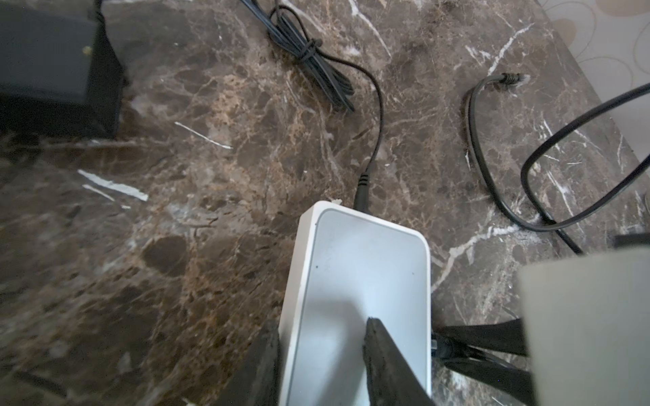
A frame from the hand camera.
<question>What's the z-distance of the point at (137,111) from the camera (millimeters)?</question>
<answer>107 mm</answer>
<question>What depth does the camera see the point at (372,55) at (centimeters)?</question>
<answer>18.3 cm</answer>
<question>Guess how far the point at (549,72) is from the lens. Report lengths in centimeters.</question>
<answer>32.2 cm</answer>
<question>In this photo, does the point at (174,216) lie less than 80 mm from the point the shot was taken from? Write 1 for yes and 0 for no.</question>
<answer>0</answer>
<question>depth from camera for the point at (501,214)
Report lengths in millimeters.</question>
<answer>194 mm</answer>
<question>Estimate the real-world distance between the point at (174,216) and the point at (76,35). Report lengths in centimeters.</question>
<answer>7.0 cm</answer>
